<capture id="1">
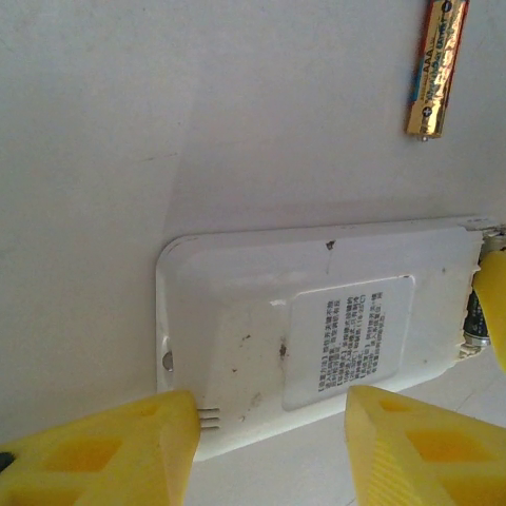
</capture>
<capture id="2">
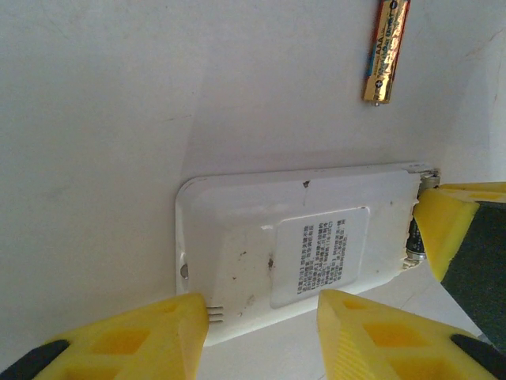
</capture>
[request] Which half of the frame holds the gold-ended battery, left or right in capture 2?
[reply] right
